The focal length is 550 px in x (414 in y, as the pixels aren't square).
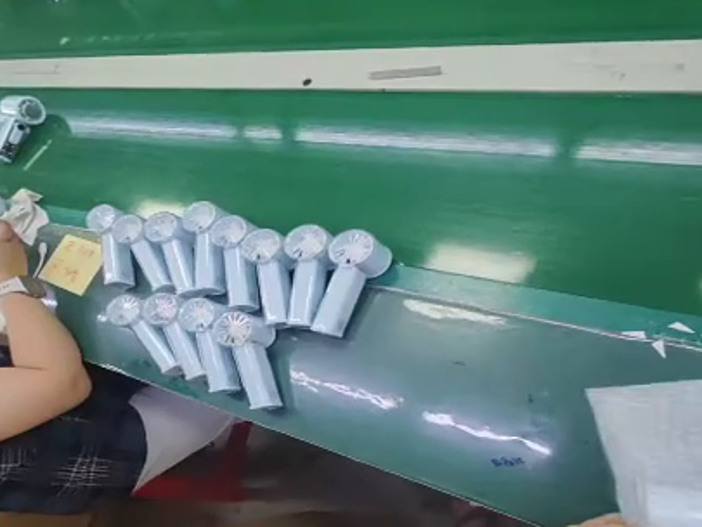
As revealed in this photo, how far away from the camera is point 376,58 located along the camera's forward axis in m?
0.84

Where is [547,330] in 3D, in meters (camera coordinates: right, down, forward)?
(0.200, 0.095, 0.570)

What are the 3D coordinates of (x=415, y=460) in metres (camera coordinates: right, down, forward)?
(0.070, 0.275, 0.538)

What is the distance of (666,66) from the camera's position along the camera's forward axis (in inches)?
26.72

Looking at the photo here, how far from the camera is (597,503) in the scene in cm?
46.4

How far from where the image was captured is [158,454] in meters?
0.87

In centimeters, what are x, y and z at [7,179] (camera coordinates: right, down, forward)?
(-69.0, -21.2, 113.2)

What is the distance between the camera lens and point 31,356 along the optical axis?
72.0 centimetres

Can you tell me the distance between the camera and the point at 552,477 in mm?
484

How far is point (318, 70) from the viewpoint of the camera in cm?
87.3

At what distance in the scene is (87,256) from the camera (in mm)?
870

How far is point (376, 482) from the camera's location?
1203 mm

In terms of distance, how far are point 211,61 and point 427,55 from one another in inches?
15.26
